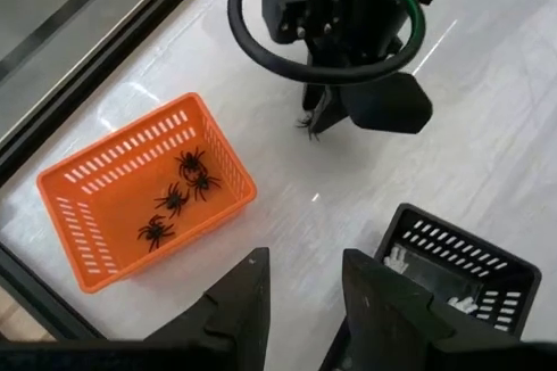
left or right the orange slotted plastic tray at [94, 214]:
left
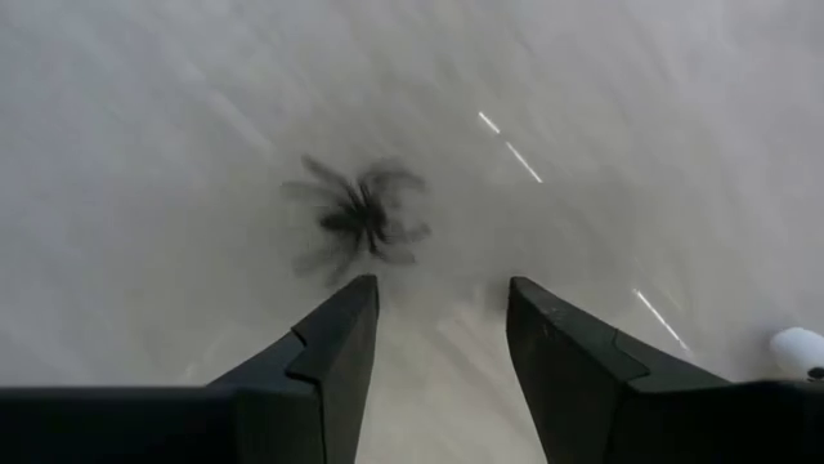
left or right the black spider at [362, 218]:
left
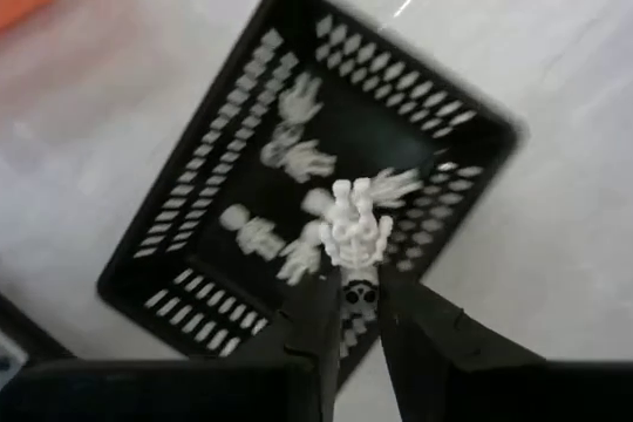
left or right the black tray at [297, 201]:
left
